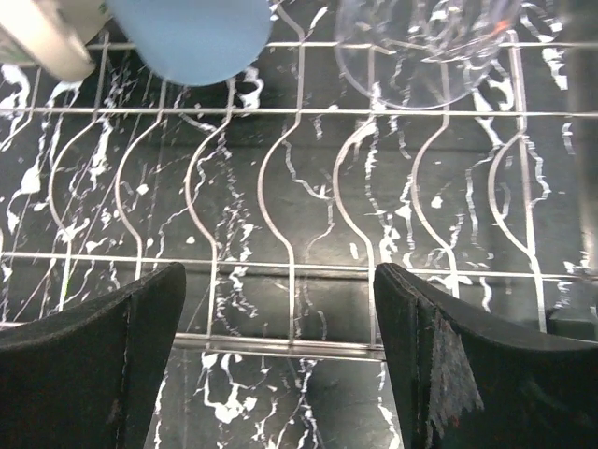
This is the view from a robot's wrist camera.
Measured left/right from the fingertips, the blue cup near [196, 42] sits 4.1 cm to the left.
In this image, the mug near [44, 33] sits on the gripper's left.
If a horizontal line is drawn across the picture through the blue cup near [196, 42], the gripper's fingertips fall below it.
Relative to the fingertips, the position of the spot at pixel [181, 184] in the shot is higher.
